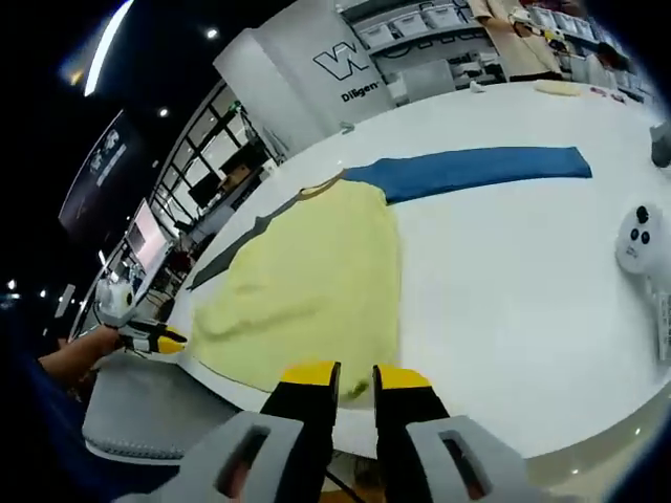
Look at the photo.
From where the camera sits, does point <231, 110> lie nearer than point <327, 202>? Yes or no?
no

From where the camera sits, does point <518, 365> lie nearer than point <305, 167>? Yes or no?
yes

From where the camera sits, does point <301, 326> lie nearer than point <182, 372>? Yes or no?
yes

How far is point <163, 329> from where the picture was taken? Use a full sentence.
The z-distance from the camera to point <163, 329> is 0.288m.

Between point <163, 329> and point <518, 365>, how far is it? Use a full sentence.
The real-world distance between point <518, 365> and point <163, 329> is approximately 0.491m.

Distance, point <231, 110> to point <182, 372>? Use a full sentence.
distance from point <231, 110> to point <182, 372> is roughly 4.118m

